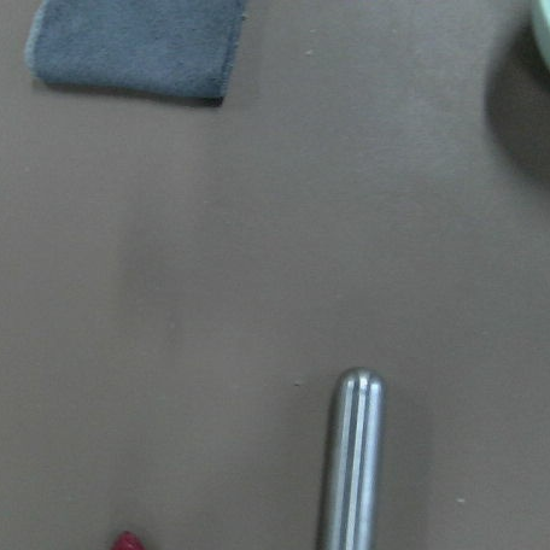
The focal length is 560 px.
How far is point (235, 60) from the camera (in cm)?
31.7
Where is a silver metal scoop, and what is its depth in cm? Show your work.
Position in the image: (352, 475)
Endpoints: (329, 472), (377, 477)
Size in the image = √((377 − 329)² + (477 − 472)²) = 48 px
Real size ≈ 2.2 cm
Depth = focal length × real size / size in the image = 560 × 2.2 / 48 = 25.7 cm
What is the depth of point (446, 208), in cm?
28.6
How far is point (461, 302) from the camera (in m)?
0.279
